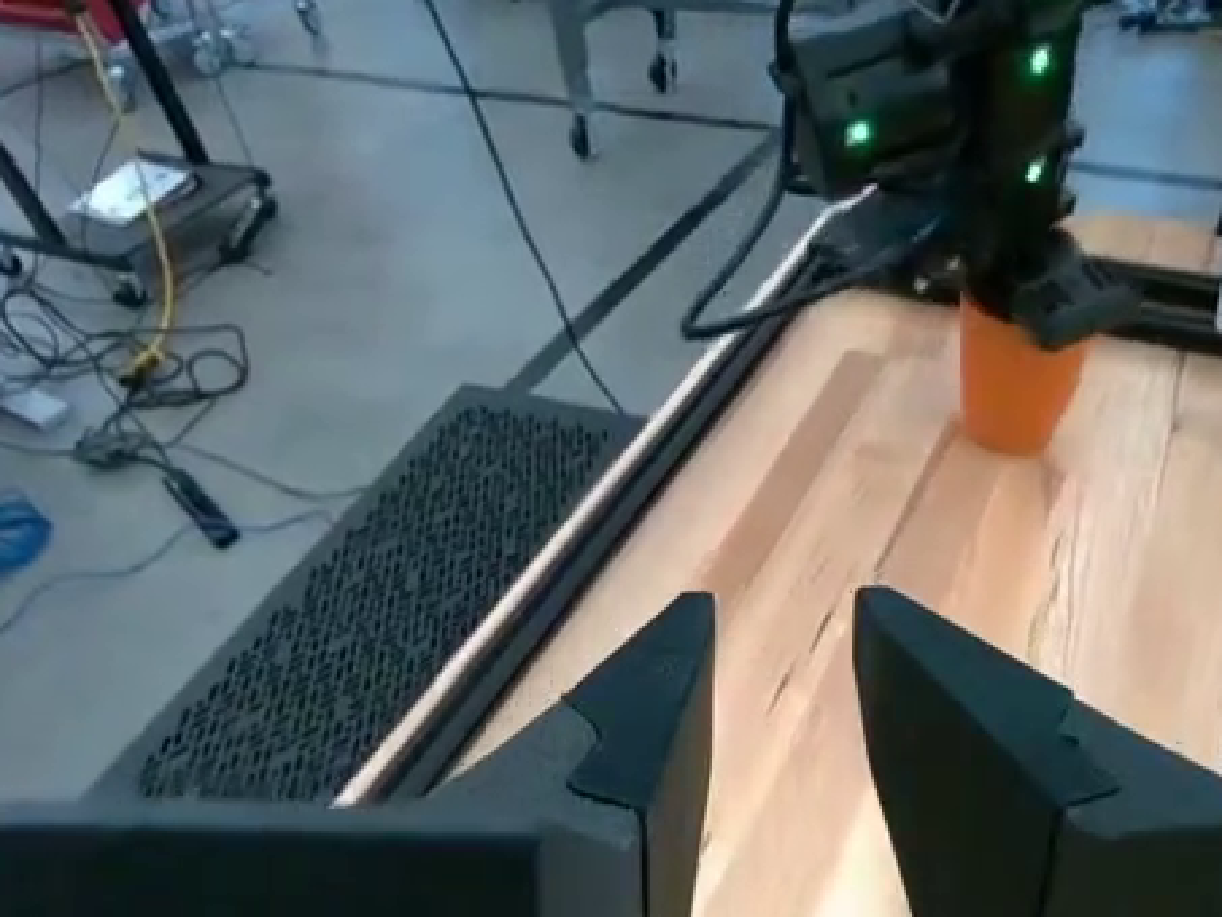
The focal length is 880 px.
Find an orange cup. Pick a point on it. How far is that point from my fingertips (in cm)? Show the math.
Where the fingertips would meet: at (789, 636), depth ≈ 11.0 cm
Orange cup: at (1015, 376), depth ≈ 50.9 cm
Ahead = object depth - fingertip depth = 50.9 - 11.0 = 39.9 cm
Right of the fingertips ≈ 16.9 cm
Down from the fingertips ≈ -8.2 cm
Total distance = sqrt(ahead^2 + right^2 + down^2) = sqrt(39.9^2 + 16.9^2 + (-8.2)^2) = 44.1 cm
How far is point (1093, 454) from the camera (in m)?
0.537
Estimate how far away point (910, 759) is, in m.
0.086
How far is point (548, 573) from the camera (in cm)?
49.0
